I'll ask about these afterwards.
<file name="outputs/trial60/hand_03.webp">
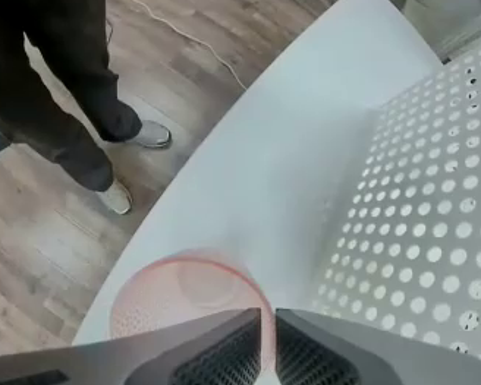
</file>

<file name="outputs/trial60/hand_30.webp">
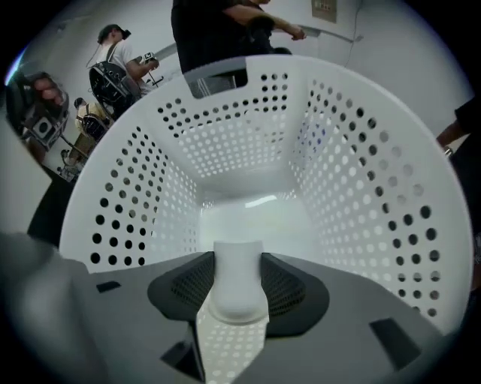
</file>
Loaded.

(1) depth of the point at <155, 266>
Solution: 6.2 centimeters.
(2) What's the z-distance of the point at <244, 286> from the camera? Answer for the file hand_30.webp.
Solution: 9.5 centimeters.
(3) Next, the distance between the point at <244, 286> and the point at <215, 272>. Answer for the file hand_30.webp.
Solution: 3.2 centimeters.
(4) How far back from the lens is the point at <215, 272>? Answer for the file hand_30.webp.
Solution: 10.1 centimeters.
